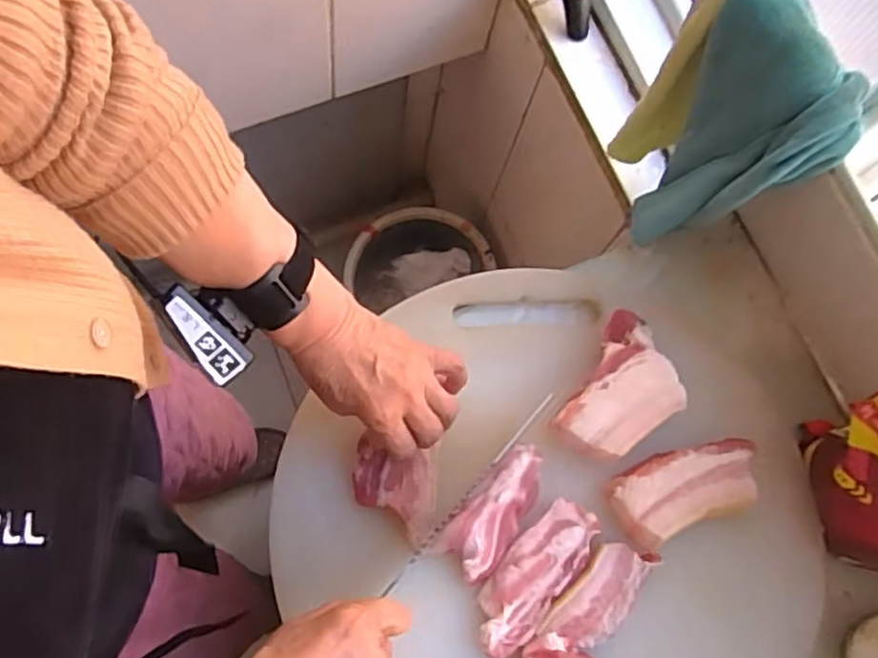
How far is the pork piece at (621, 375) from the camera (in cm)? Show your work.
Endpoints: (648, 328), (582, 450)
True size ≈ 10.6 cm
Size in pixels = √((648 − 582)² + (450 − 328)²) = 139 px
Focal length ≈ 690 px
Distance from the camera = focal length × true size ÷ size in pixels = 690 × 10.6 ÷ 139 = 52.6 cm
